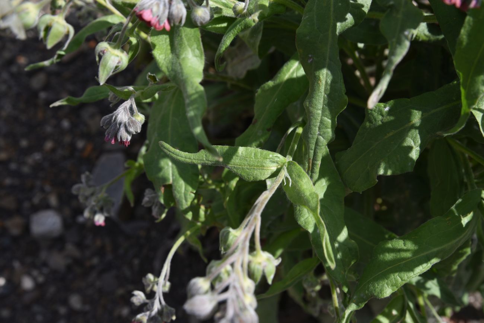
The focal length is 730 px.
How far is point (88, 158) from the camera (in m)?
0.72
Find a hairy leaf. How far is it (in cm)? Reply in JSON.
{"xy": [331, 221], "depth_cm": 39.9}
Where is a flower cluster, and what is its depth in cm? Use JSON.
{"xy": [93, 199], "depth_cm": 48.2}
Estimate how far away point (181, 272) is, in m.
0.65
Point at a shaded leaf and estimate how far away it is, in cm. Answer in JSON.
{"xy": [416, 252], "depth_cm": 39.8}
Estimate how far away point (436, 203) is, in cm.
45.2
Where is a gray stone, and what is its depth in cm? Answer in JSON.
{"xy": [108, 174], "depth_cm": 70.3}
